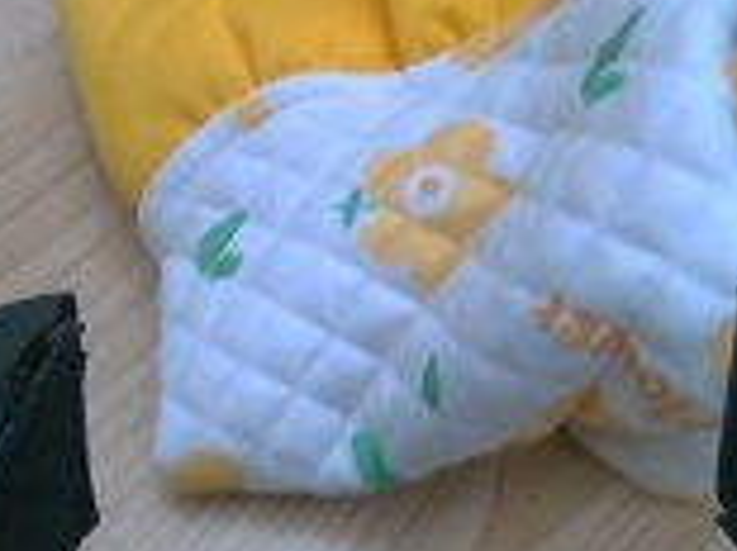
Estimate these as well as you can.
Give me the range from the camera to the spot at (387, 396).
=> Approx. 0.170 m.
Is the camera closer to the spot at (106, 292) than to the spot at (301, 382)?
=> No.
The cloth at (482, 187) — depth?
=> Approx. 0.170 m.
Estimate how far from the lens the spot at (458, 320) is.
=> Approx. 0.157 m.
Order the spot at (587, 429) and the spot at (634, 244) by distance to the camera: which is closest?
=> The spot at (634, 244).
